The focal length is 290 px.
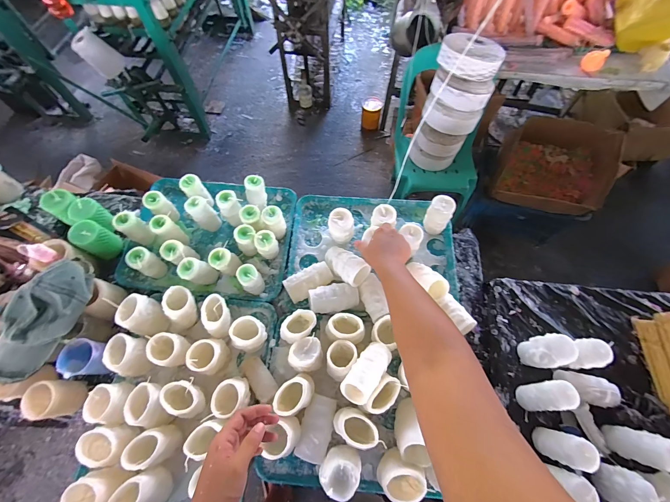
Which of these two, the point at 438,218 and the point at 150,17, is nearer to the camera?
the point at 438,218

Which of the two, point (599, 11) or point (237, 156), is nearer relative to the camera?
point (599, 11)

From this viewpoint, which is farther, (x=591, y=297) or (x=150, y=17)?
(x=150, y=17)

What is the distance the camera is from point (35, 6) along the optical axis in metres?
1.66

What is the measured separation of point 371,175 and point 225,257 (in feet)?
4.16

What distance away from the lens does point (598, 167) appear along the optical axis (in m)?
1.25

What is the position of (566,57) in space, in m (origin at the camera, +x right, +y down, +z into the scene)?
(0.903, -0.757, 1.141)

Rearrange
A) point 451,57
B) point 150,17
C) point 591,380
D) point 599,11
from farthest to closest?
point 150,17 > point 599,11 > point 451,57 > point 591,380

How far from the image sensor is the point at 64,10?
1302 millimetres

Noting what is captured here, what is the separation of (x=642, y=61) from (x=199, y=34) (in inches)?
101.36

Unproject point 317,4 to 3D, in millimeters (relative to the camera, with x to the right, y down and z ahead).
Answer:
(-90, -1253, 1481)

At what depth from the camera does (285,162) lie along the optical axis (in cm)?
178.9

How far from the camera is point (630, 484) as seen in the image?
494 mm

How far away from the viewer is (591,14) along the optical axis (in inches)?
46.45

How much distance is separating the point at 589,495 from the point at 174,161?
2150 millimetres

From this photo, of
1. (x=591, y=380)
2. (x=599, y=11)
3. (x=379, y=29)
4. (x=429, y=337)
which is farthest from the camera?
(x=379, y=29)

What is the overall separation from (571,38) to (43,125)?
2.96m

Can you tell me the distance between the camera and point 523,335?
2.165 feet

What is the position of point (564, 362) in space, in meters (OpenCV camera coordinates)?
(0.442, 0.214, 0.562)

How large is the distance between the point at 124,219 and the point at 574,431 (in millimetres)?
1096

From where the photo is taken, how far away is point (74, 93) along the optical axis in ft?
6.41

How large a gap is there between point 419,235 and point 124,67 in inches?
68.73

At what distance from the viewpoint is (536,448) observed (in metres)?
0.56
